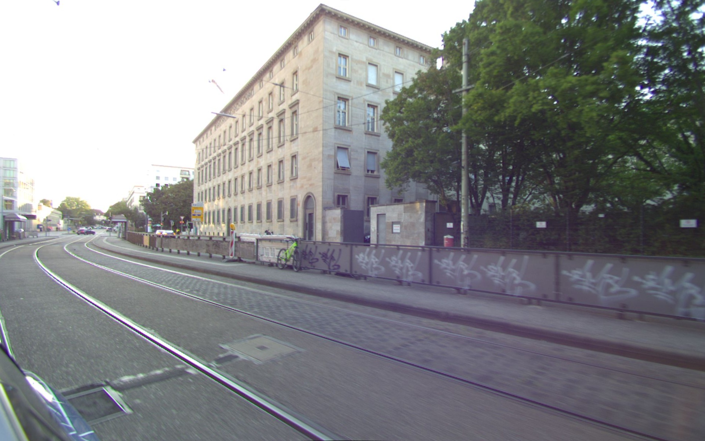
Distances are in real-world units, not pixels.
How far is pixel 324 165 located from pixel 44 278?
22.9 metres

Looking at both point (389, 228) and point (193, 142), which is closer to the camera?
point (389, 228)

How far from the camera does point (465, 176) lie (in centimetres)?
1809

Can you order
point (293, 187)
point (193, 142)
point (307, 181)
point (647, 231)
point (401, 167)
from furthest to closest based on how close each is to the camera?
point (193, 142)
point (293, 187)
point (307, 181)
point (401, 167)
point (647, 231)

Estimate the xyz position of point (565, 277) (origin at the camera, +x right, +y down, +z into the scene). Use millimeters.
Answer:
(3681, 950, 6177)

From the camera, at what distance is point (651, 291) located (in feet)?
17.5

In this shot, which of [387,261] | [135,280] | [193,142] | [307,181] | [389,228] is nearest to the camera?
[387,261]

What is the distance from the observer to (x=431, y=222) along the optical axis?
2147 centimetres

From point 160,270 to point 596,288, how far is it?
508 inches

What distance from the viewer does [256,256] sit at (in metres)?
13.7

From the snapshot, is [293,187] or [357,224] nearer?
[357,224]

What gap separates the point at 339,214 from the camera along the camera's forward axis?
2978cm

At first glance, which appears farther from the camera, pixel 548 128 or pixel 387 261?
pixel 548 128

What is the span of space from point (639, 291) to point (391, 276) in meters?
4.78

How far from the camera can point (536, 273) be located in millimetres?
6523

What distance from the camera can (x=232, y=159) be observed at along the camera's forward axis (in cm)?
5537

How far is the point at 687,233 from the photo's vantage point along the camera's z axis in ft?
42.0

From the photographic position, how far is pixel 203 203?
65619 mm

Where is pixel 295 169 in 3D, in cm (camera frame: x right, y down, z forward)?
(-524, -486, 3732)

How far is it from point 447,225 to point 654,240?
34.6 feet

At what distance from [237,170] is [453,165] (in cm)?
4048

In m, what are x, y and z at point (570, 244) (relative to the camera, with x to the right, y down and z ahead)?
(9.78, 1.06, 16.01)

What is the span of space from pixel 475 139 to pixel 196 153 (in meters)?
73.1
